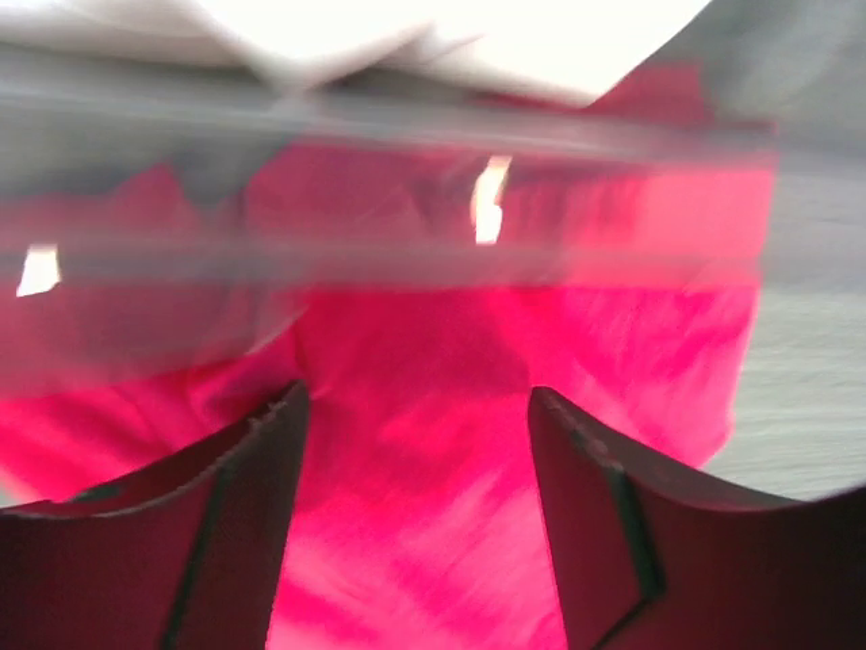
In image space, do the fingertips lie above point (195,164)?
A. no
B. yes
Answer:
A
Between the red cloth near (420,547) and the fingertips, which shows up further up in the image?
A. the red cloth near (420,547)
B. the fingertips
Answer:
B
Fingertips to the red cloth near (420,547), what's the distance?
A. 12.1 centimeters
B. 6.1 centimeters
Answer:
B
